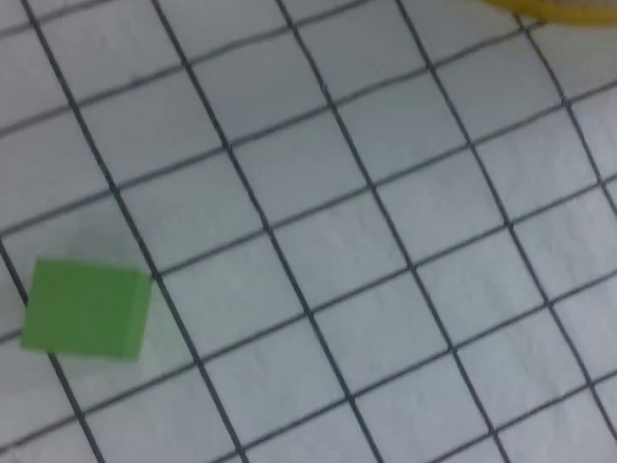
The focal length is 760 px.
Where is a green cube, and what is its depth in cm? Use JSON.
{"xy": [86, 316], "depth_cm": 26.7}
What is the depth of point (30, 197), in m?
0.303
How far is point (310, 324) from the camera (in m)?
0.313
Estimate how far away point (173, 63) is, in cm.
31.9
